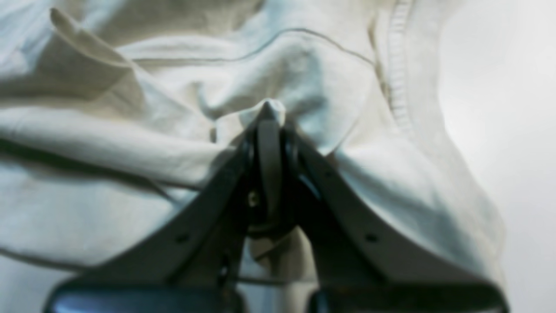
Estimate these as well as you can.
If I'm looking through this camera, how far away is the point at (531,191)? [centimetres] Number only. 11.0
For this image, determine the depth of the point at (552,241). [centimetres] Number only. 10.4
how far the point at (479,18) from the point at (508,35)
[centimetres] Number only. 1.8
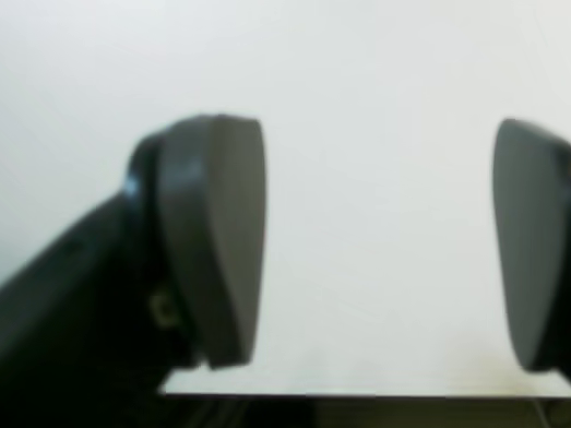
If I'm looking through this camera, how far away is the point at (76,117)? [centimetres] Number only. 22.0
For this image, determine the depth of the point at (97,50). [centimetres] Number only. 21.8
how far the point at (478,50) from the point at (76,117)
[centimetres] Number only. 14.1
